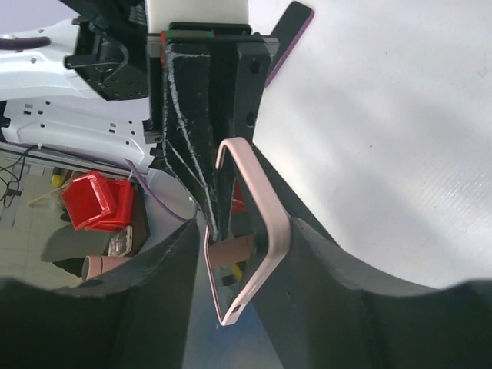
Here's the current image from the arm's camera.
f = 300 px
Measured left/right from the fingertips, the phone at <257, 260> sits 7mm to the right.
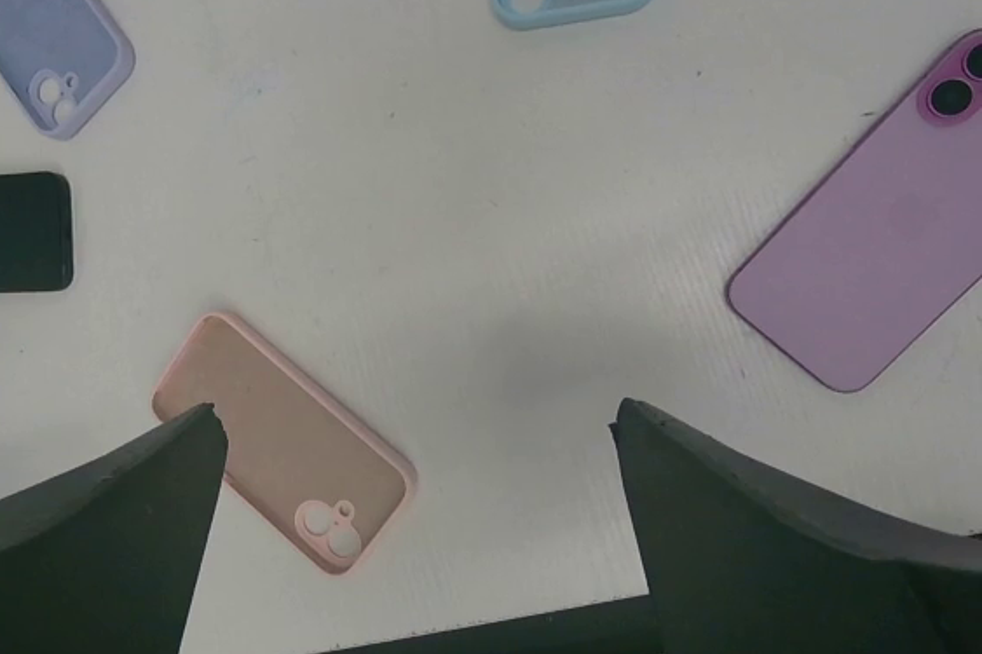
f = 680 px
Measured left/right from the fingertips, the purple phone at <874, 255> sits 188mm to the right.
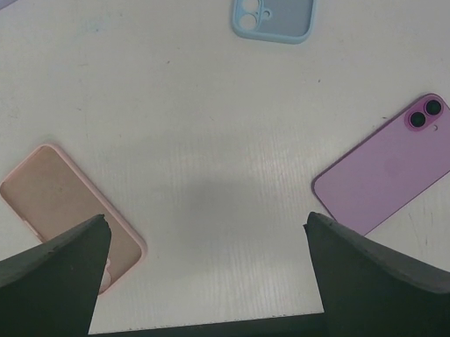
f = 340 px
Measured left/right from the fingertips, the purple phone at <425, 142> sits 201mm to the right.
